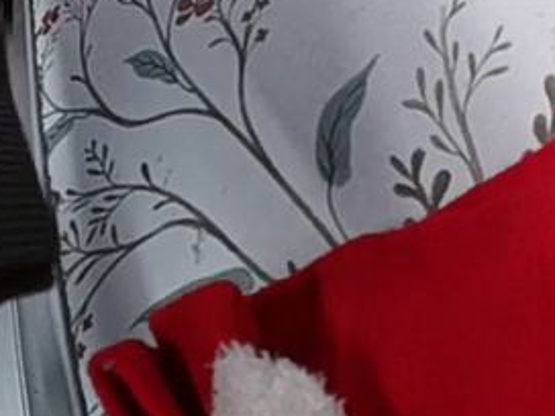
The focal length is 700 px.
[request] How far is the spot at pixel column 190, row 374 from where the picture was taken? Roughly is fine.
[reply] Estimated at 10 centimeters.
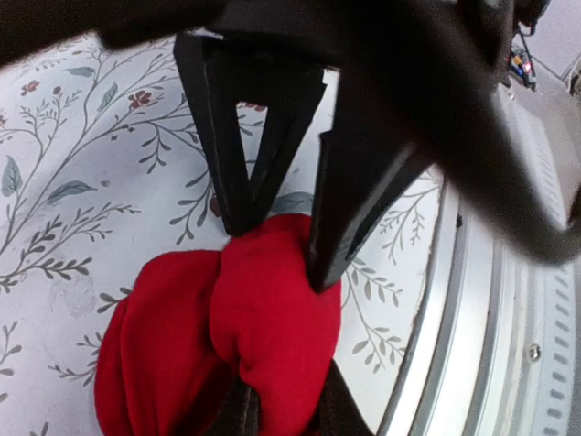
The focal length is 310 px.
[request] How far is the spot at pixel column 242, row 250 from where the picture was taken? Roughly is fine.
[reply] Estimated at 11 centimeters.
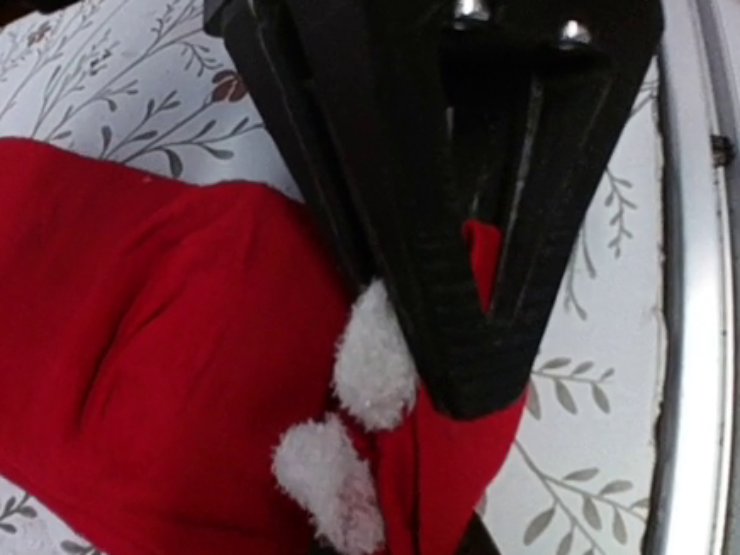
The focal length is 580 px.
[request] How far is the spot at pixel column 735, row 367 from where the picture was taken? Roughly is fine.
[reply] Estimated at 10 centimeters.
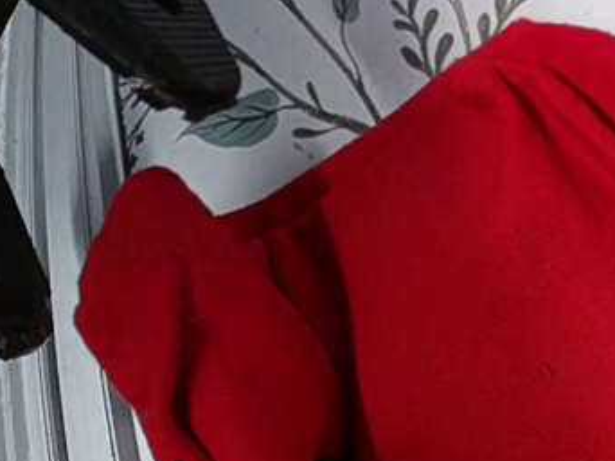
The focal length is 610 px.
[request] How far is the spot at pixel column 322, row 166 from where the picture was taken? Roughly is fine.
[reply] Estimated at 12 centimeters.
